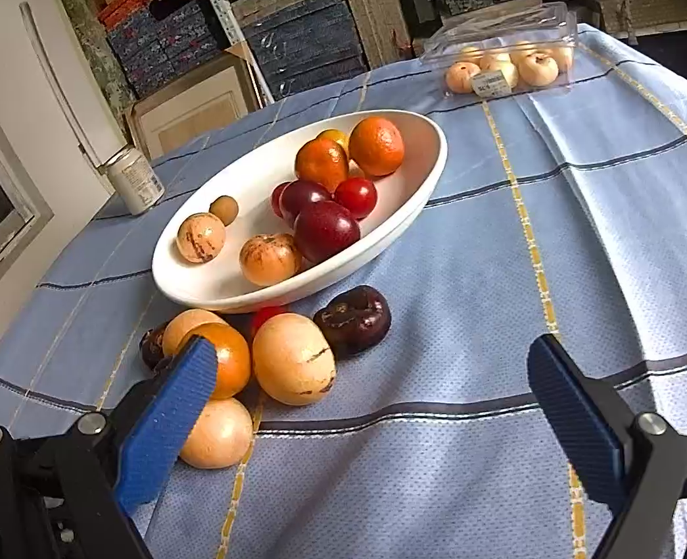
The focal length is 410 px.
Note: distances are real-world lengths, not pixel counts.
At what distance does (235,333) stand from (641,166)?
277 mm

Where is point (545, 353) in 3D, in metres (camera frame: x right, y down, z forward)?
(0.053, 0.021, 0.097)

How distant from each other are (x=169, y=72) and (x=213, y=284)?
1555mm

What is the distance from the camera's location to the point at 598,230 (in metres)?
0.200

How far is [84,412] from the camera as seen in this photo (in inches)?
10.55

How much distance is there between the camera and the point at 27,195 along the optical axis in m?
1.166

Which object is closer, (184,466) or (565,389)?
(565,389)

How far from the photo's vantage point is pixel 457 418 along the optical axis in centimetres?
16.6

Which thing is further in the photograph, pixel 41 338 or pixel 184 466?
pixel 41 338

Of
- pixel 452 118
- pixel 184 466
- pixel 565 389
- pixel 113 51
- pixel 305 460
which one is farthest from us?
pixel 113 51

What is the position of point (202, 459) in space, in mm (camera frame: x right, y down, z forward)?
(-71, 92, 180)

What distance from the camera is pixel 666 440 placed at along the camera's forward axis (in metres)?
0.056

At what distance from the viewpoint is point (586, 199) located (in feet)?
0.722

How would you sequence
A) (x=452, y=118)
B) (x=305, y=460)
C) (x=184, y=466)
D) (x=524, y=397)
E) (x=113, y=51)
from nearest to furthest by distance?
1. (x=524, y=397)
2. (x=305, y=460)
3. (x=184, y=466)
4. (x=452, y=118)
5. (x=113, y=51)

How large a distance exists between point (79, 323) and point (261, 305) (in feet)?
0.945

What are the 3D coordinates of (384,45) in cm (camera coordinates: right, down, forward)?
(13.2, -79.6, 121.6)

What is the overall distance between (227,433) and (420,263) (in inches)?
5.91

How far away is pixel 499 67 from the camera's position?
35.8 centimetres

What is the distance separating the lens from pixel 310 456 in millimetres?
182

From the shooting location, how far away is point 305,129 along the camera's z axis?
40.9 cm

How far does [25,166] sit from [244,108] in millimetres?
883

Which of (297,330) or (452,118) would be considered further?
(452,118)

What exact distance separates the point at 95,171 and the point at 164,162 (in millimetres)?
995
